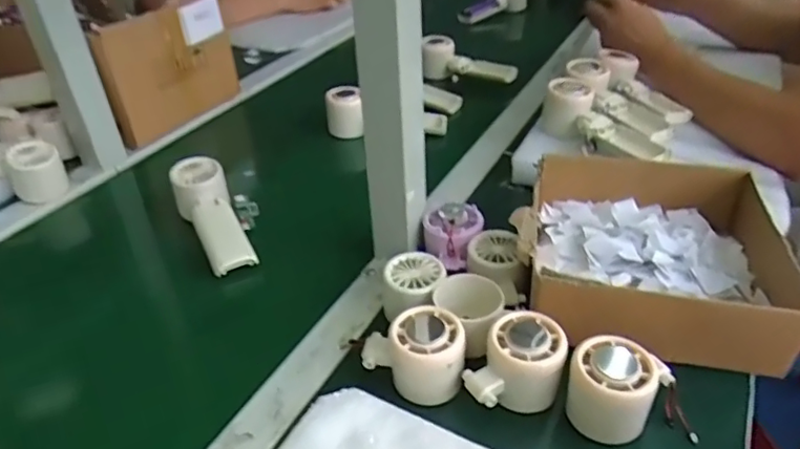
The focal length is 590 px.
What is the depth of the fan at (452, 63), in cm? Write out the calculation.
Edges: (422, 62), (517, 67)
True span ≈ 15.0 cm
Span in the image = √((517 - 422)² + (67 - 62)²) = 95 px
Distance from the camera = focal length · true span / span in the image = 590 · 15.0 / 95 = 93.2 cm
